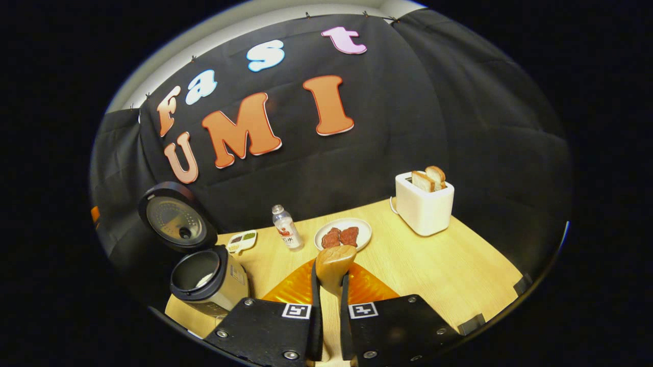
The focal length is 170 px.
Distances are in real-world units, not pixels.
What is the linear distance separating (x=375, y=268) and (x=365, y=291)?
35.2 cm

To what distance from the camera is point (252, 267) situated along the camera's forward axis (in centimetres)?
47.7

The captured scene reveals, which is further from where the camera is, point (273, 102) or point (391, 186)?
point (391, 186)

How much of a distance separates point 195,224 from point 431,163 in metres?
1.013

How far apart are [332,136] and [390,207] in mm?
420

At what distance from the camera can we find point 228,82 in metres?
0.512

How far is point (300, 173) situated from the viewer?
28.02 inches

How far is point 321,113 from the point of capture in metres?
0.619

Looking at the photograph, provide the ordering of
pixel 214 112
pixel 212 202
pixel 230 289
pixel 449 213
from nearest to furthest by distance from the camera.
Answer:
1. pixel 230 289
2. pixel 449 213
3. pixel 214 112
4. pixel 212 202

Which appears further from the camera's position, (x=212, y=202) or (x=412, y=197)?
(x=212, y=202)

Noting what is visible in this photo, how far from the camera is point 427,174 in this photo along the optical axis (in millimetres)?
421

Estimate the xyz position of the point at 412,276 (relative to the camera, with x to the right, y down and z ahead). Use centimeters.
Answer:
(20.4, 24.5, 30.0)

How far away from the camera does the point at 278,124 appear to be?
623 mm

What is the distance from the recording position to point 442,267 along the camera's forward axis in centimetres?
28.2

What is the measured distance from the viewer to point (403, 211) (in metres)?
0.511

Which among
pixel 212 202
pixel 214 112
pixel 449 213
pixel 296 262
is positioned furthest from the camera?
pixel 212 202

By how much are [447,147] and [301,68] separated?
2.724ft

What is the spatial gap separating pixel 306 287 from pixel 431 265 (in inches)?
15.08

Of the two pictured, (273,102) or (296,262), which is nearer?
(296,262)

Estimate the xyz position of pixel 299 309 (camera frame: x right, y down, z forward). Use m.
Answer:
(-0.015, 0.072, 0.061)

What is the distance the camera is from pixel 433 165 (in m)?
0.720

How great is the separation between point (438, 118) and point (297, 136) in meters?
0.712

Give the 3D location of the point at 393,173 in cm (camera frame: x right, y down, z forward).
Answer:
(30.8, -7.6, 73.0)
